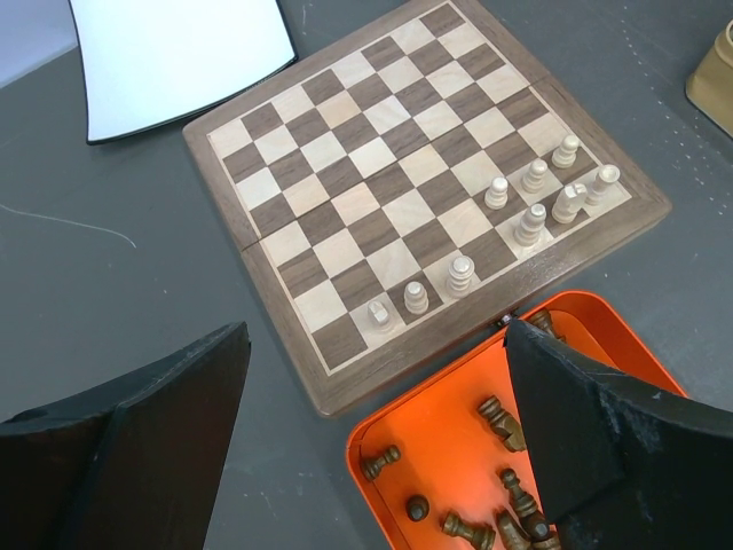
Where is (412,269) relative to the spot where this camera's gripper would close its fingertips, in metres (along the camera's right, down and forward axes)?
(0.028, -0.023, 0.175)

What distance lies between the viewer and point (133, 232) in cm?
40.1

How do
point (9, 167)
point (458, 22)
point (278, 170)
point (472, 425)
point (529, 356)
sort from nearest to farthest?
1. point (529, 356)
2. point (472, 425)
3. point (278, 170)
4. point (458, 22)
5. point (9, 167)

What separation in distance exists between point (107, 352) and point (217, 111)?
0.747ft

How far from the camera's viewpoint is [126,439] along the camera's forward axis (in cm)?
7.9

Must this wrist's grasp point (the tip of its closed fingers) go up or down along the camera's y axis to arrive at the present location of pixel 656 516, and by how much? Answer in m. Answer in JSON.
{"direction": "down", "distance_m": 0.018}

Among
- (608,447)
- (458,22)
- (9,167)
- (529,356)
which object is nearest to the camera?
(608,447)

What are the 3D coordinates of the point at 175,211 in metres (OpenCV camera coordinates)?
(-0.177, -0.058, 0.401)

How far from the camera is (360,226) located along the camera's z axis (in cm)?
34.1

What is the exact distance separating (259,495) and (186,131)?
30.9 cm

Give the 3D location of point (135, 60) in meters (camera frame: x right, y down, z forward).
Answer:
(-0.240, -0.218, 0.448)

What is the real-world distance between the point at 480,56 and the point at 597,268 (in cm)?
20.0

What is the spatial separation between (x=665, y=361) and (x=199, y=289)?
355 millimetres

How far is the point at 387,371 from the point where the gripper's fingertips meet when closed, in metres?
0.162

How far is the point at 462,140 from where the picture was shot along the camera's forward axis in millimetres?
352

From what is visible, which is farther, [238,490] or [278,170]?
[278,170]

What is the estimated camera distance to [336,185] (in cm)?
35.5

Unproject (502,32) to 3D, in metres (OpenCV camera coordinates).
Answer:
(0.111, -0.209, 0.381)

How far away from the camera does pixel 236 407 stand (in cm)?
13.8

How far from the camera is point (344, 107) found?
0.380 metres

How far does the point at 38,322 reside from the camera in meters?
0.385

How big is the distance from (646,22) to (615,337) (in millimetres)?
301

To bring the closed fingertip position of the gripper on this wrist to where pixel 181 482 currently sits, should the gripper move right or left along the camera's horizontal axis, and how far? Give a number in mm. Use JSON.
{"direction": "left", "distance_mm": 44}

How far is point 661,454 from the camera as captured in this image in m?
0.066

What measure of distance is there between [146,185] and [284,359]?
0.219 meters

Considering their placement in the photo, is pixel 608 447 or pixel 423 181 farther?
pixel 423 181

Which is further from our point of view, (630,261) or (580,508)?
(630,261)
